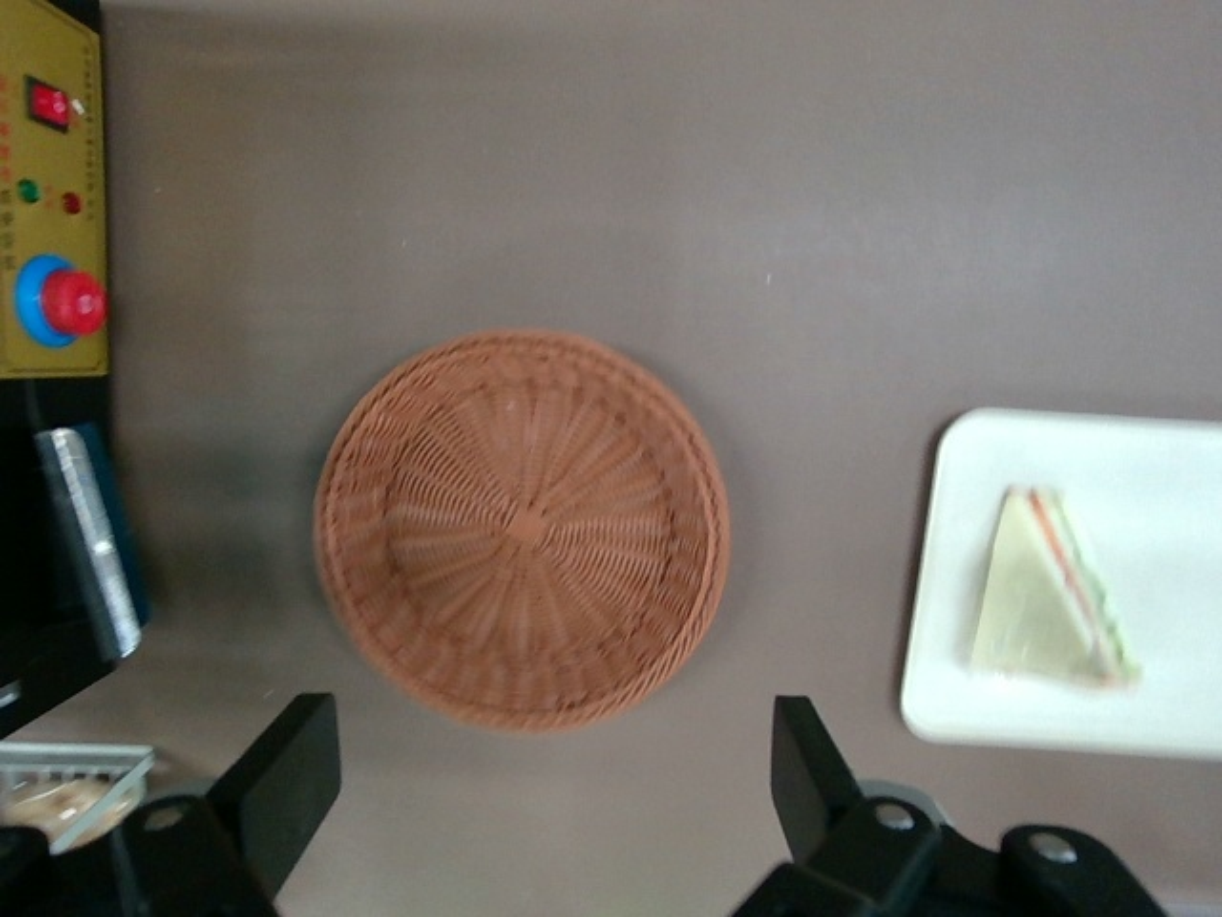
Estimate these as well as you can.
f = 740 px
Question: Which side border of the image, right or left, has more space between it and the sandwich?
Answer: left

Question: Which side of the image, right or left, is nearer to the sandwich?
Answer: right

